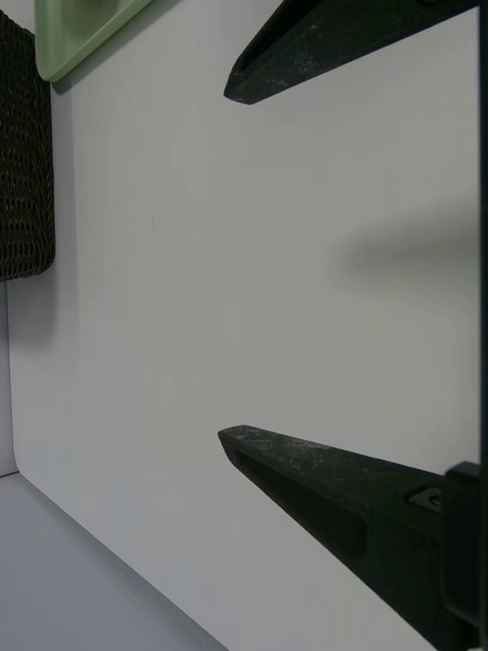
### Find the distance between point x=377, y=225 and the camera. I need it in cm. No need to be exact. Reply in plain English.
From the viewpoint of this photo, point x=377, y=225 is 19 cm away.

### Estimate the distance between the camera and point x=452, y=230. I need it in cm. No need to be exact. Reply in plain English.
The distance from the camera to point x=452, y=230 is 16 cm.

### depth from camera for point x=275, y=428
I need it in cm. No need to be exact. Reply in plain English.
The range from the camera to point x=275, y=428 is 24 cm.

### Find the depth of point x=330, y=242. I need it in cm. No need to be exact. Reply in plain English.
The distance from the camera to point x=330, y=242 is 20 cm.

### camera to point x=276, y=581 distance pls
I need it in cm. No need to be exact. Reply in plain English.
Seen from the camera, point x=276, y=581 lies at a depth of 25 cm.

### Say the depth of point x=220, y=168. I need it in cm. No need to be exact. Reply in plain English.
As far as I can tell, point x=220, y=168 is 25 cm from the camera.

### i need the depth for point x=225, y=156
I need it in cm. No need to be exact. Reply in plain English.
Point x=225, y=156 is at a depth of 25 cm.

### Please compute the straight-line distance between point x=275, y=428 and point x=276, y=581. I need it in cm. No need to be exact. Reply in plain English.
The real-world distance between point x=275, y=428 and point x=276, y=581 is approximately 9 cm.

